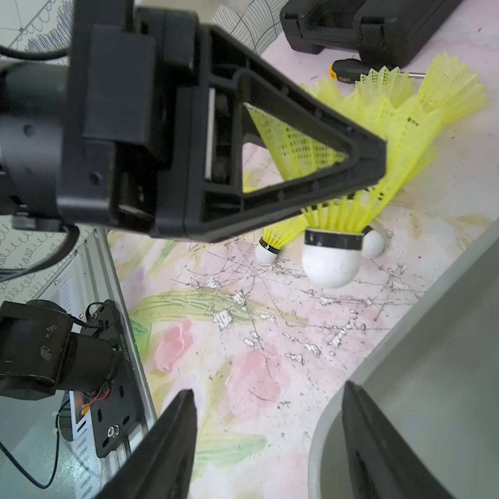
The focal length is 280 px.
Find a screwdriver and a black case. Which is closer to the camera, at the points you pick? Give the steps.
Screwdriver: pixel (346, 70), depth ≈ 37.5 cm
Black case: pixel (385, 28), depth ≈ 32.0 cm
Depths: 32.0 < 37.5
Closer: black case
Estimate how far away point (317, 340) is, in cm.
26.8
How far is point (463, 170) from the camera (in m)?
0.266
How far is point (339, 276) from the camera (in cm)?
12.1
